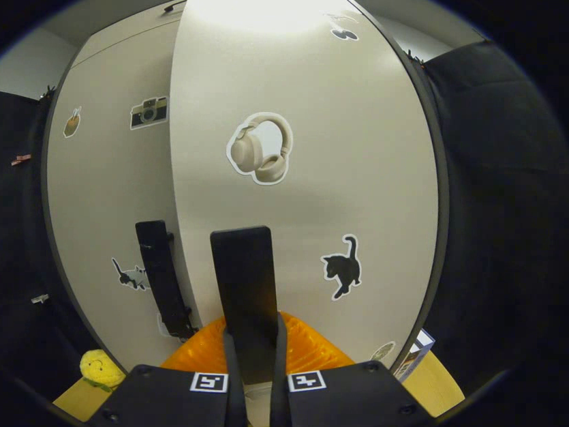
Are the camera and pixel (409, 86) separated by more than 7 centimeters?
Yes.

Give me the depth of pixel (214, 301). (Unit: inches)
4.6 inches.

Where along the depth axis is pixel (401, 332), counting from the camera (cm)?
18.1 centimeters.

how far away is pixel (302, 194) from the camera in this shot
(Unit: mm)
137 millimeters.

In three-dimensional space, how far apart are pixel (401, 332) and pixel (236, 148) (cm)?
25.7 centimeters.

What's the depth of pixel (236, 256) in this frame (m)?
0.100 meters.

